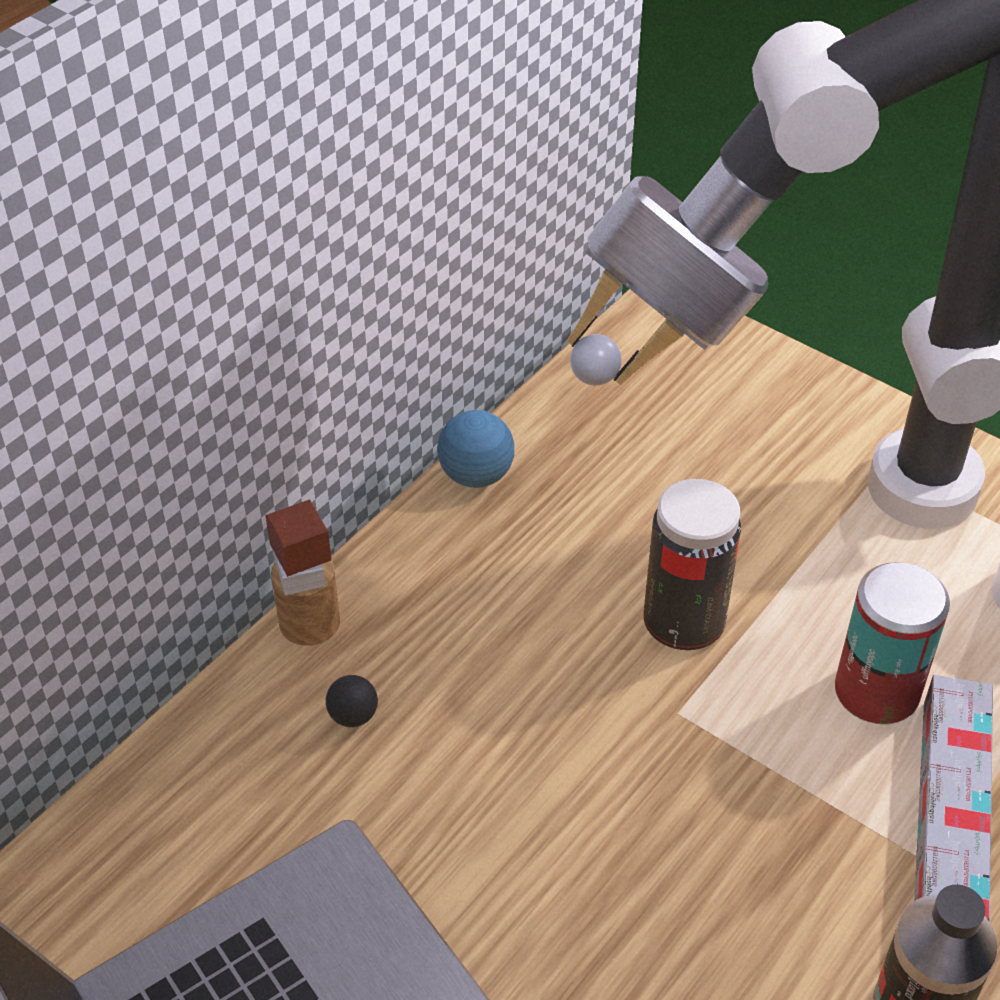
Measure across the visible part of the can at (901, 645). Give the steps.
True span: about 6.3 cm
Endpoints: (848, 629), (933, 656)
Span in pixels = sqrt((933 - 848)^2 + (656 - 629)^2) = 89 px
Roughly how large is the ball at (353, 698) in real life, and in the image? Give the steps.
True span: about 3.8 cm
Endpoints: (333, 719), (369, 683)
Span in pixels = sqrt((369 - 333)^2 + (719 - 683)^2) = 51 px
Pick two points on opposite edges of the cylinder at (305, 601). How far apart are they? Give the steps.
True span: about 4.7 cm
Endpoints: (276, 605), (337, 598)
Span in pixels = sqrt((337 - 276)^2 + (605 - 598)^2) = 61 px
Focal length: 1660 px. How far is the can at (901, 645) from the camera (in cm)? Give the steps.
Depth = focal length * true span / span in pixels = 1660 * 6.3 / 89 = 117.5 cm
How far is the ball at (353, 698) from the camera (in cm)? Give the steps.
Depth = focal length * true span / span in pixels = 1660 * 3.8 / 51 = 123.7 cm
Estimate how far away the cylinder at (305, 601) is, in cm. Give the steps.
Depth = focal length * true span / span in pixels = 1660 * 4.7 / 61 = 127.9 cm
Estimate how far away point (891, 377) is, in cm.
272.3
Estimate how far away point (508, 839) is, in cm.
120.5
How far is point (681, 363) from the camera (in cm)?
154.4
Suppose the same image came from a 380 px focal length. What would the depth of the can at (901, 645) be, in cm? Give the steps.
Depth = focal length * true span / span in pixels = 380 * 6.3 / 89 = 26.9 cm
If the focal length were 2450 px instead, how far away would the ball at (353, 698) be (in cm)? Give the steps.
Depth = focal length * true span / span in pixels = 2450 * 3.8 / 51 = 182.5 cm
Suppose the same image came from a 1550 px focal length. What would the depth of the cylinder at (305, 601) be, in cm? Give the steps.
Depth = focal length * true span / span in pixels = 1550 * 4.7 / 61 = 119.4 cm
